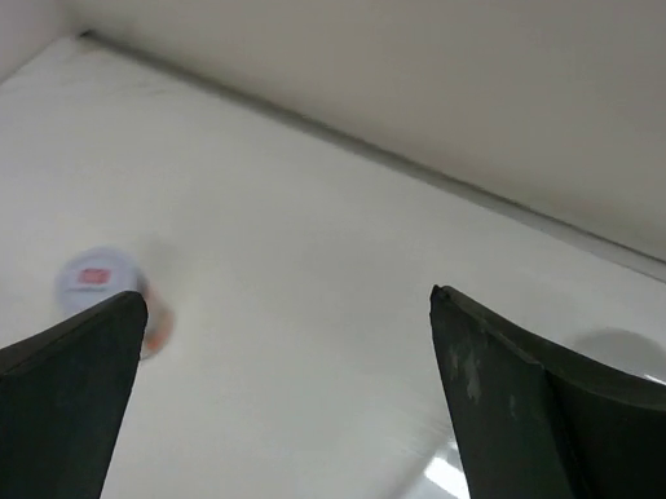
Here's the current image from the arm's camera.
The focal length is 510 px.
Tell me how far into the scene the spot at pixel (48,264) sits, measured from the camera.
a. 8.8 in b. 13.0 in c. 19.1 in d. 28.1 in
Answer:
c.
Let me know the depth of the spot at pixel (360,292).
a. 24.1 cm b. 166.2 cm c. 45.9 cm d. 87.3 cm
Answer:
c.
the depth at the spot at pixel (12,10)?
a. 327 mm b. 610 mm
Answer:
b.
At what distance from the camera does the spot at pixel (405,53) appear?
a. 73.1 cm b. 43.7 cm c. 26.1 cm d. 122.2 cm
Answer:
b.
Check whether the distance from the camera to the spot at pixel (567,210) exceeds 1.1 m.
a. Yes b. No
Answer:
b.
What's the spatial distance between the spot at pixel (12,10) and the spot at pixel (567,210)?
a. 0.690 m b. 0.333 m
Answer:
a.
